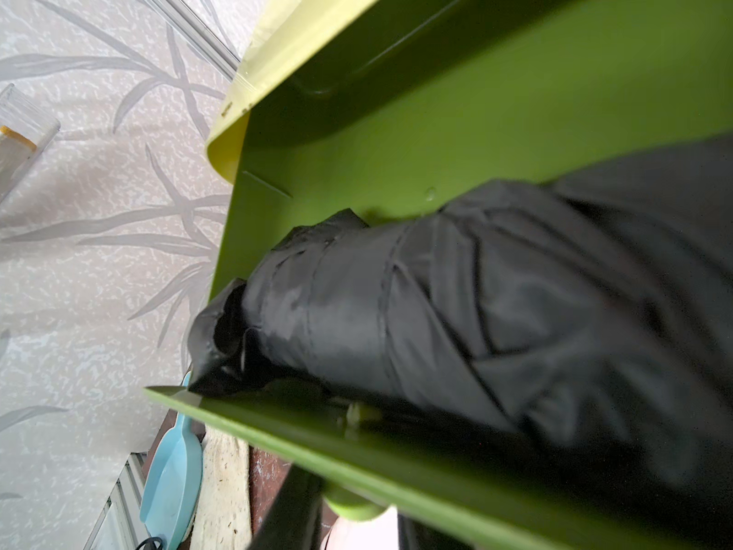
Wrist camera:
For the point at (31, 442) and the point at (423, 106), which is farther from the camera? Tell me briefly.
The point at (31, 442) is farther.
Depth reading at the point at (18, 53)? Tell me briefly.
44.9 cm.
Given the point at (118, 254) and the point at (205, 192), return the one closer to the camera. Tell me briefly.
The point at (118, 254) is the nearer one.
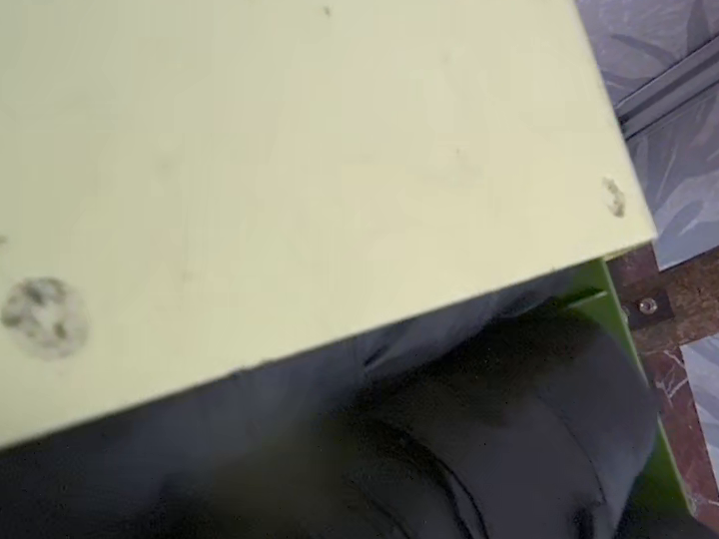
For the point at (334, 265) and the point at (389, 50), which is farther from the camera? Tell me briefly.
The point at (389, 50) is farther.
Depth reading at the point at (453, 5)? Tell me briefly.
15.1 cm.
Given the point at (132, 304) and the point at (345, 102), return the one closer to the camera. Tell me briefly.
The point at (132, 304) is the nearer one.
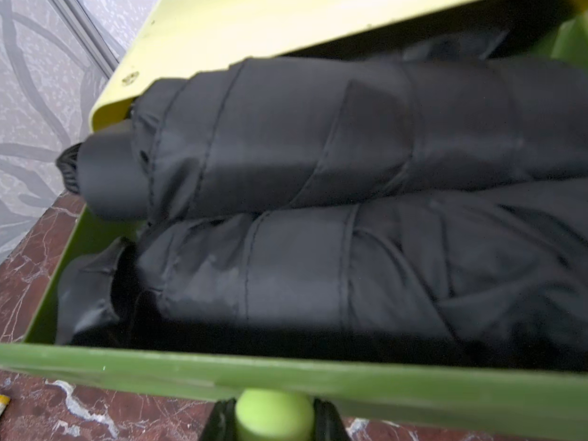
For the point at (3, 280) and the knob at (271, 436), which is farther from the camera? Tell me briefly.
The point at (3, 280) is farther.
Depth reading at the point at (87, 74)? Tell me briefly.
63.0 cm.
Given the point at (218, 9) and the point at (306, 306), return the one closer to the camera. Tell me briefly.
The point at (306, 306) is the nearer one.
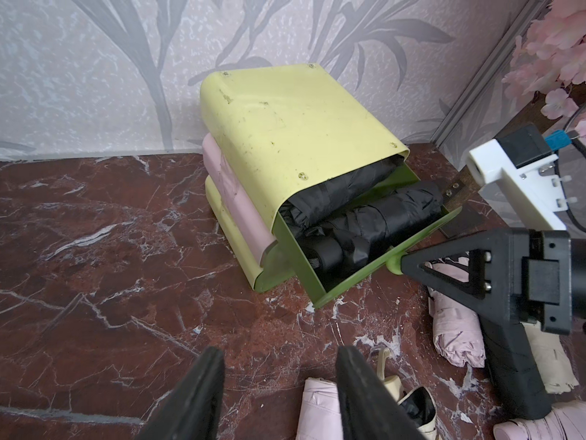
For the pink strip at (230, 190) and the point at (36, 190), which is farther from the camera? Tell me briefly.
The point at (36, 190) is farther.
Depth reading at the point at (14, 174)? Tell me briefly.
40.9 cm.
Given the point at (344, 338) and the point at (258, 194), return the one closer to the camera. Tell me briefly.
The point at (258, 194) is the nearer one.
